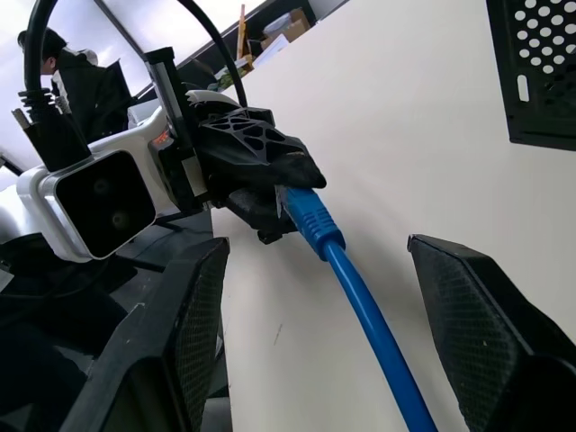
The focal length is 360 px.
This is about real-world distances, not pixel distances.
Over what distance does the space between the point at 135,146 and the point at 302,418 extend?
0.557 ft

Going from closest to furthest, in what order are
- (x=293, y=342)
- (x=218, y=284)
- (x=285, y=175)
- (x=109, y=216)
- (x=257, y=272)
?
(x=218, y=284) → (x=285, y=175) → (x=109, y=216) → (x=293, y=342) → (x=257, y=272)

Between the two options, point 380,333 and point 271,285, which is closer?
point 380,333

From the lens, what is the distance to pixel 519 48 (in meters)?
0.19

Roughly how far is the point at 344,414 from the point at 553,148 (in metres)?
0.20

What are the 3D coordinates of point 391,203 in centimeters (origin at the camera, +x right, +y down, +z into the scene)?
(7.6, -0.9, 25.1)

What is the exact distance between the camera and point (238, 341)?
9.56 inches

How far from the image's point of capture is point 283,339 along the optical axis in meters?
0.23

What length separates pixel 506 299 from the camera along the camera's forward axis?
0.07 metres

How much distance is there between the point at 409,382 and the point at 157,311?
5.9 centimetres

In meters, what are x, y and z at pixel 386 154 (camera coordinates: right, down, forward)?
(0.085, -0.051, 0.291)

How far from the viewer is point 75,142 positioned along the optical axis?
0.537 feet

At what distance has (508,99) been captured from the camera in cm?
21.8

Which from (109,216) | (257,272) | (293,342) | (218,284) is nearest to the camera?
(218,284)

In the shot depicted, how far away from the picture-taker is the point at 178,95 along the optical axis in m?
0.17

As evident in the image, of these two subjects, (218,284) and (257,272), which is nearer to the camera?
(218,284)

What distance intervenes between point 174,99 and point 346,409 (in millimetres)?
174

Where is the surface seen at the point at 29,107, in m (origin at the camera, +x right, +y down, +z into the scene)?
(-0.111, -0.047, 0.152)

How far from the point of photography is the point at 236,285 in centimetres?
28.3

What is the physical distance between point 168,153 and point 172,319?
13.2cm

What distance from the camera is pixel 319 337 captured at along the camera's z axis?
0.21 meters

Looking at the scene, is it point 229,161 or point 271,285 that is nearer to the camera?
point 229,161

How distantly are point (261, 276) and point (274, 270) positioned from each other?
0.48 inches
